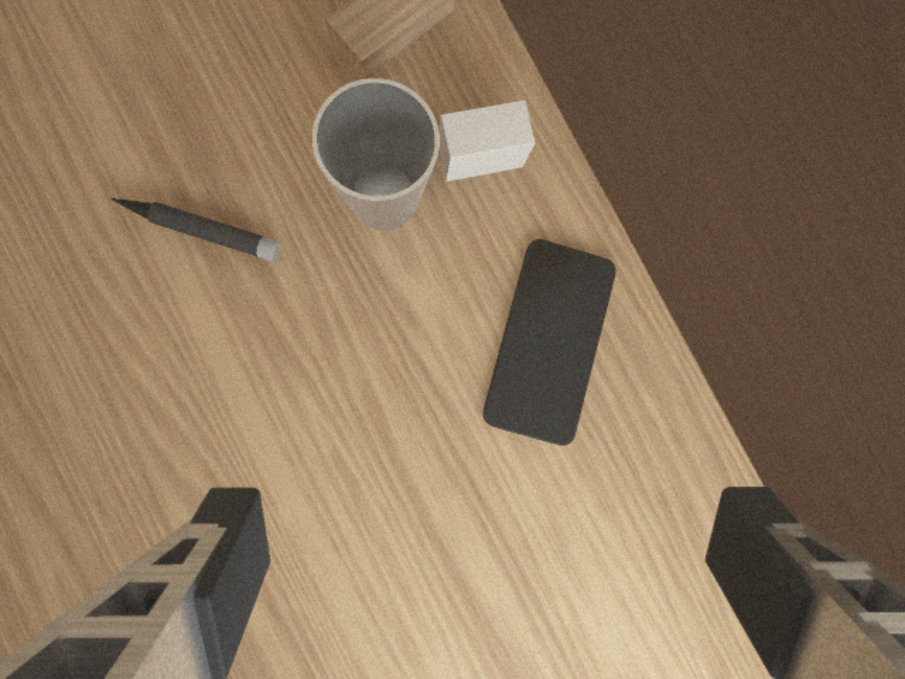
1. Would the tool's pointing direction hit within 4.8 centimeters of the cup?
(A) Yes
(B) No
B
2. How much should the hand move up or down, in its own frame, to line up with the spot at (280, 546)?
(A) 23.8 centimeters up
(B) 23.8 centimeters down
B
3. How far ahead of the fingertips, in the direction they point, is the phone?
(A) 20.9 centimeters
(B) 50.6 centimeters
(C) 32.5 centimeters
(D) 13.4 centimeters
C
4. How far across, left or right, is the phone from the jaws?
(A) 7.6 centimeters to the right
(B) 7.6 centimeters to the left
A
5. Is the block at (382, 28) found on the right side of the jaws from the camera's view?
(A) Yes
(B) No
B
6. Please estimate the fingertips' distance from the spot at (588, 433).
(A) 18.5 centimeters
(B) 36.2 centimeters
B
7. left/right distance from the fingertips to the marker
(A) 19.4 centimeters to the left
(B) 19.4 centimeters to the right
A
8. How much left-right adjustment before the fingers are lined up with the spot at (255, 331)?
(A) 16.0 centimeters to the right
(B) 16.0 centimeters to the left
B
